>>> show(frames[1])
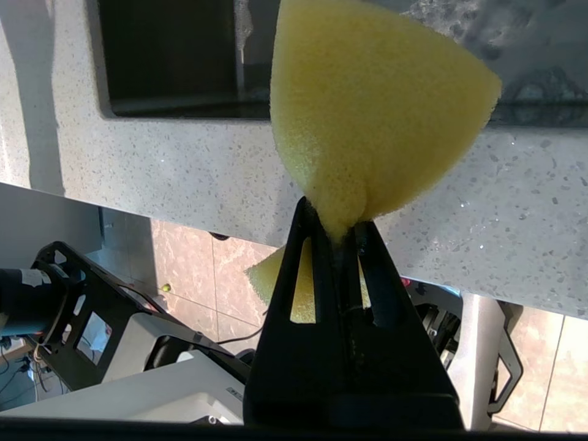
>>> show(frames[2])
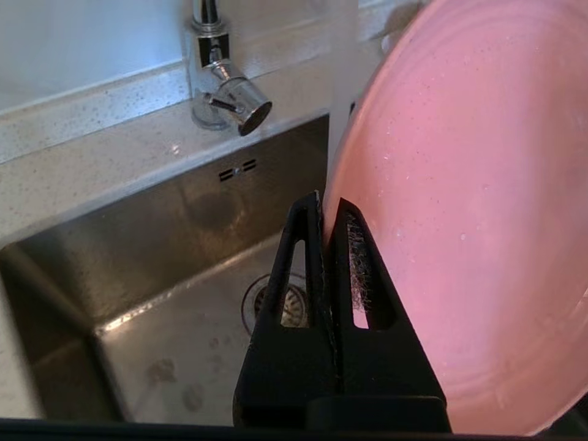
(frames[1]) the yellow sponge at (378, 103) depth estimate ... 9.5 cm.
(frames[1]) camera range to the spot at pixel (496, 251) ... 23.2 cm.
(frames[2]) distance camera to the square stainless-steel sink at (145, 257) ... 46.1 cm.
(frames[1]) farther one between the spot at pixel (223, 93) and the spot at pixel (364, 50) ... The spot at pixel (223, 93).
